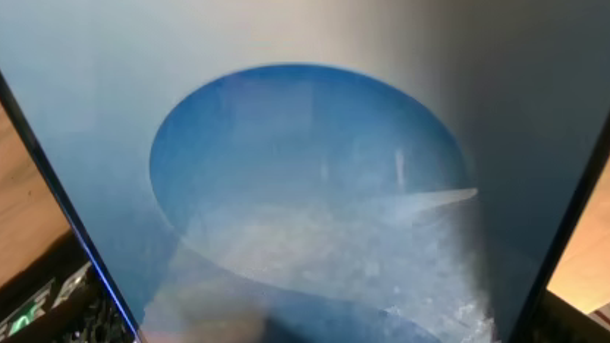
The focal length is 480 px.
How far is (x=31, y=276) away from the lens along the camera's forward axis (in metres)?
0.39

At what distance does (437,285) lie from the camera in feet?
0.25

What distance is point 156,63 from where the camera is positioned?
0.06m

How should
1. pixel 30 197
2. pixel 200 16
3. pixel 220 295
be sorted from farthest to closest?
1. pixel 30 197
2. pixel 220 295
3. pixel 200 16

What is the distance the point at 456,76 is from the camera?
0.06 m

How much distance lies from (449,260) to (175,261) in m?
0.04

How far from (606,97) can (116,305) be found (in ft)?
0.28

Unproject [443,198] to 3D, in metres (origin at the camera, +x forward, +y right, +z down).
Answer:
(0.067, 0.020, 0.004)

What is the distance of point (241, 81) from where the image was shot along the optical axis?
0.201 ft

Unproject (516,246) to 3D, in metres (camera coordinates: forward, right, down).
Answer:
(0.070, 0.031, 0.011)

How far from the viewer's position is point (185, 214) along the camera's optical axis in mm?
74

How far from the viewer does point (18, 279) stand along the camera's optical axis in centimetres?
38.1

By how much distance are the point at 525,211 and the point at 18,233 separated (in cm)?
34.6

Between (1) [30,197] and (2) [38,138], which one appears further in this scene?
(1) [30,197]

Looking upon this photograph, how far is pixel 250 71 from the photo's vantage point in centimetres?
6.0

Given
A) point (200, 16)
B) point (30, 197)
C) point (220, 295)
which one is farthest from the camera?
point (30, 197)

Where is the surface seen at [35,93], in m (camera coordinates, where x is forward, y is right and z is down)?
(0.064, -0.036, -0.011)

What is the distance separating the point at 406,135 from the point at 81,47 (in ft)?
0.14

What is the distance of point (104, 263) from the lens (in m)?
0.08

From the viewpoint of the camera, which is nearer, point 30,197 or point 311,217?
point 311,217

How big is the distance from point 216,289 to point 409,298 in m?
0.03

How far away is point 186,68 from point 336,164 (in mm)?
24

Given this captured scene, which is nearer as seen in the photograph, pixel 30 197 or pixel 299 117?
pixel 299 117
